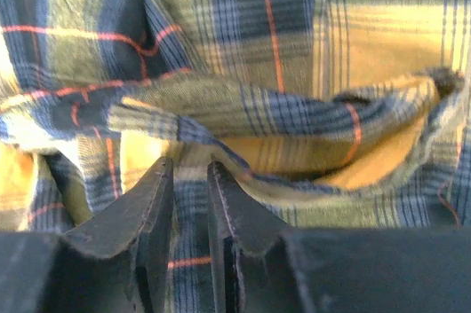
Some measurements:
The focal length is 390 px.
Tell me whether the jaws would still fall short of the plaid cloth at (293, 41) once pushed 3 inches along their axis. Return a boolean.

false

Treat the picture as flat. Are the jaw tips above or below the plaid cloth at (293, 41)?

below

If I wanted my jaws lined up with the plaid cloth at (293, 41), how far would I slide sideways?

right 4.5 centimetres

